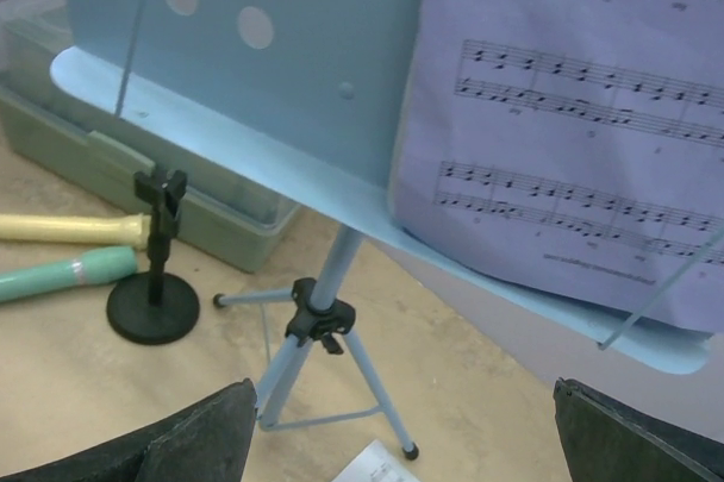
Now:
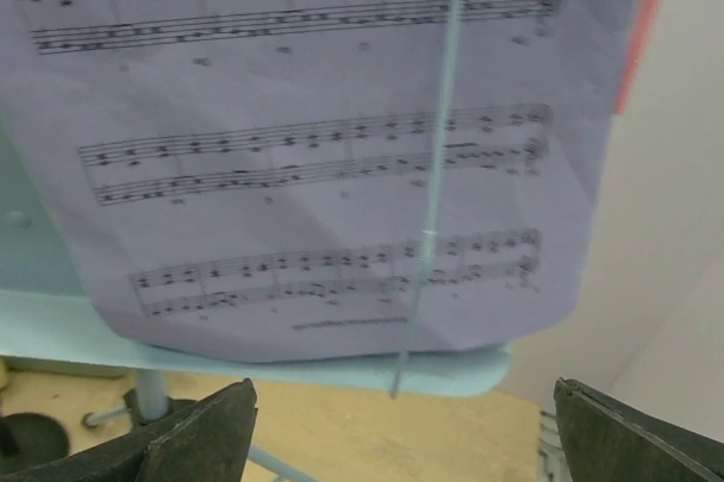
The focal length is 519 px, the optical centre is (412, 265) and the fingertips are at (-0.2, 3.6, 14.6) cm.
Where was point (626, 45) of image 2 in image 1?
out of view
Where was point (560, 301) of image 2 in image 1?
out of view
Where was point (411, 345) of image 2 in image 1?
[638, 308]
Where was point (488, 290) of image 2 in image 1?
out of view
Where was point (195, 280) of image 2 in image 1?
[490, 184]
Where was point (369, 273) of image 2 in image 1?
[640, 228]
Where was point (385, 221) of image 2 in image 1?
[679, 186]
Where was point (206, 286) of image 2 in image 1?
[495, 193]
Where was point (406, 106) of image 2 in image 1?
out of view
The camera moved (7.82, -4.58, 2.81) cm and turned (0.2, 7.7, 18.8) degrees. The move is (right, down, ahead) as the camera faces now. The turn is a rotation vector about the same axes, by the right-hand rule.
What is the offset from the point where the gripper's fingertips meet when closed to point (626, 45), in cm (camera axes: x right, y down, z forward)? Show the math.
In image 1: out of view, so can't triangulate
Depth by eye ≈ 17.7 cm
Right of the camera = (x − centre x) × depth ÷ focal length = (626 − 412) × 17.7 ÷ 519 = 7.3 cm
Down from the camera = (y − centre y) × depth ÷ focal length = (45 − 265) × 17.7 ÷ 519 = -7.5 cm
From the fingertips = (right, down, depth) − fingertips = (7.3, -7.5, 17.7) − (-0.2, 3.6, 14.6) = (7.5, -11.1, 3.1) cm
Between the fingers? no
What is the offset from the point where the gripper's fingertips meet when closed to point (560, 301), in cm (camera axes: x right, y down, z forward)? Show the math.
In image 1: out of view, so can't triangulate
Depth by eye ≈ 23.8 cm
Right of the camera = (x − centre x) × depth ÷ focal length = (560 − 412) × 23.8 ÷ 519 = 6.8 cm
Down from the camera = (y − centre y) × depth ÷ focal length = (301 − 265) × 23.8 ÷ 519 = 1.7 cm
From the fingertips = (right, down, depth) − fingertips = (6.8, 1.7, 23.8) − (-0.2, 3.6, 14.6) = (7.0, -1.9, 9.2) cm
Between the fingers? no
